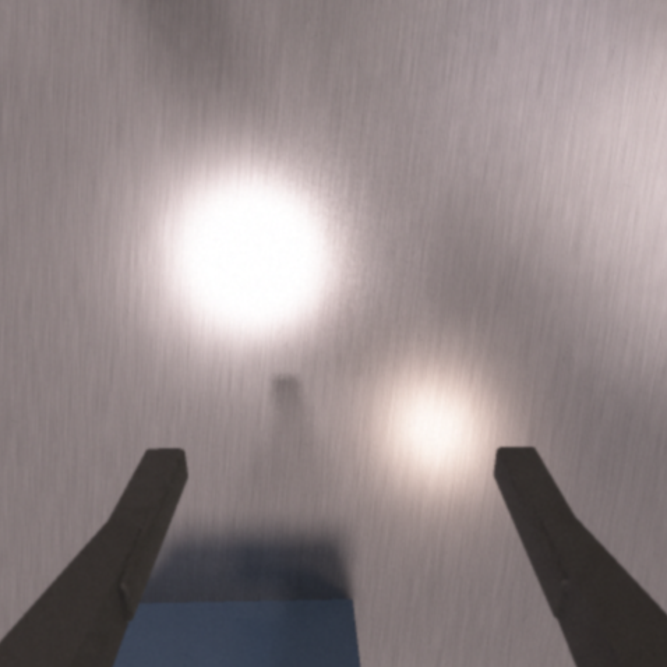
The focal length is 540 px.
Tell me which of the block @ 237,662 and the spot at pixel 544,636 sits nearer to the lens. The block @ 237,662.
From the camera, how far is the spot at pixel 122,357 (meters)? 0.282m.
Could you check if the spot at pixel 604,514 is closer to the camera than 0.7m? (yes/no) Yes.
